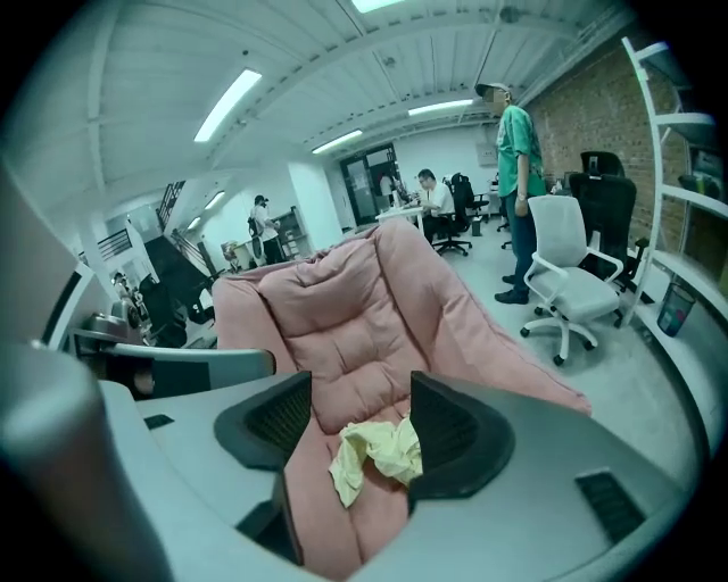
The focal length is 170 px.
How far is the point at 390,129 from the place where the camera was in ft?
10.580

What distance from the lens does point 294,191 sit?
3252 mm

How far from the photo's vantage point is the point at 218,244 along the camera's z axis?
4793 mm

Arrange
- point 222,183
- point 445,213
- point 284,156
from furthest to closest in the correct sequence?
point 222,183, point 284,156, point 445,213

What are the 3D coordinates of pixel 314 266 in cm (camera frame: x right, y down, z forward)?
(-13.4, -5.8, 47.1)

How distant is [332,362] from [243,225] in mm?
5255

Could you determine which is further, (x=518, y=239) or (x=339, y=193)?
(x=339, y=193)

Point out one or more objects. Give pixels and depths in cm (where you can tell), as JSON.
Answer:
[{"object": "seat", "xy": [341, 340], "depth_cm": 47.1}, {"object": "cloth", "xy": [374, 451]}]

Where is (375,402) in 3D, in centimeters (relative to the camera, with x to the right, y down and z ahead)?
(3.8, 32.2, 42.3)

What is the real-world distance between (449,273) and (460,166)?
4949mm

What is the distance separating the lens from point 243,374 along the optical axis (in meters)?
0.088

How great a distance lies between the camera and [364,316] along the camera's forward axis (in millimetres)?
498

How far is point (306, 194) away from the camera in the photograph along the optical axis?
3.565 metres

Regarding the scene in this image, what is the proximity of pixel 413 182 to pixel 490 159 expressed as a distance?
7.114ft

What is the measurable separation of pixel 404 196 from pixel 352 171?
2.656 meters

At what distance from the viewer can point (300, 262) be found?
19.27 inches

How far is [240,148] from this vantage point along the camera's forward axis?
237.5cm

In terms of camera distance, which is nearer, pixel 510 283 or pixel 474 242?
pixel 510 283
